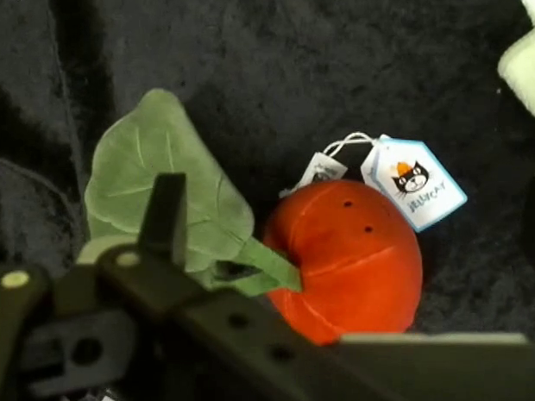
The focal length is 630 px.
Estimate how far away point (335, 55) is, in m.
0.333
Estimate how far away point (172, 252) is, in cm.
12.6
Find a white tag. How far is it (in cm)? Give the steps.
Location: (414, 184)
Opposite edges: (372, 140), (447, 216)
Span in pixels = √((447 - 372)² + (216 - 140)²) = 107 px
True span ≈ 5.6 cm
Depth = focal length × true span / span in pixels = 630 × 5.6 / 107 = 33.0 cm
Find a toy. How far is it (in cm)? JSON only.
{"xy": [366, 260], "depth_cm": 27.9}
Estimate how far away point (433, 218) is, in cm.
33.6
